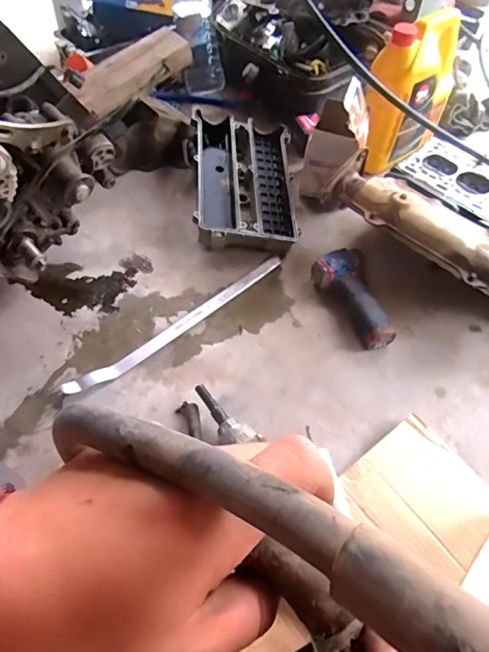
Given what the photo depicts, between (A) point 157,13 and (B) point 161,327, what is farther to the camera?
(A) point 157,13

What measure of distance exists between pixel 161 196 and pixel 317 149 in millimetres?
345

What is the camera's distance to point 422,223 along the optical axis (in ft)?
2.669

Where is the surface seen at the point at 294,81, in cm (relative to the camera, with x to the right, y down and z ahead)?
(11.7, -57.0, 109.9)

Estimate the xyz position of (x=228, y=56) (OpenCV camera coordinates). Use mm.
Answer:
(-40, -688, 1205)

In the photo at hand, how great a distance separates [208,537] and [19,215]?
690mm

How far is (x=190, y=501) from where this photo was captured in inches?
6.12

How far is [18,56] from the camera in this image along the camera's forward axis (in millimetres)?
701

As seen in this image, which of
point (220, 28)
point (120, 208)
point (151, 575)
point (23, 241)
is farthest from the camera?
point (220, 28)

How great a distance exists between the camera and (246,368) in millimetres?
812

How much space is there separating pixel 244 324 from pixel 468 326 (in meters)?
0.411

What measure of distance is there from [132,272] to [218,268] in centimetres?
16.6

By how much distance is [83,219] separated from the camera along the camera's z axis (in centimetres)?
97.7

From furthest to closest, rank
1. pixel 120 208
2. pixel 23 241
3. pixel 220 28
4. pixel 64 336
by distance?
1. pixel 220 28
2. pixel 120 208
3. pixel 64 336
4. pixel 23 241

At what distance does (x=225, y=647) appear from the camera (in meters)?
0.165

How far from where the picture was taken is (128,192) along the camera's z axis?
1036 millimetres

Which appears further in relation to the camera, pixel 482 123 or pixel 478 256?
pixel 482 123

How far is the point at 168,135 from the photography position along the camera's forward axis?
40.91 inches

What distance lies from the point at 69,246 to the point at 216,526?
2.872 feet

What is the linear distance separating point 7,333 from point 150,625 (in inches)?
31.07

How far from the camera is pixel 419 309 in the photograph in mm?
884

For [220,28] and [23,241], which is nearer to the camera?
[23,241]

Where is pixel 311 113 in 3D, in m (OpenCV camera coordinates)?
(0.160, -0.503, 1.118)
